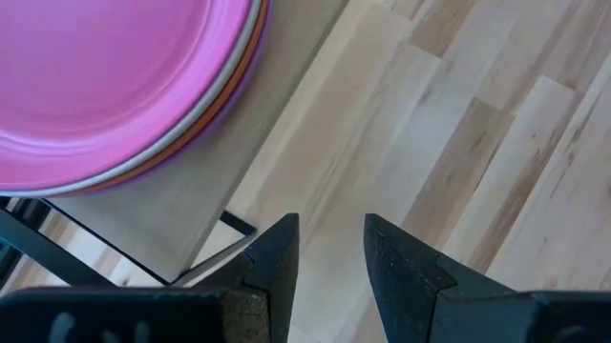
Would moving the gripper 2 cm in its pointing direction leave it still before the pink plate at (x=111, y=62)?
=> Yes.
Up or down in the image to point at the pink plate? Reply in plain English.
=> Direction: up.
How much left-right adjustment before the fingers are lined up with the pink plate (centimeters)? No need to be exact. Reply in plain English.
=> 10 cm to the left, roughly.
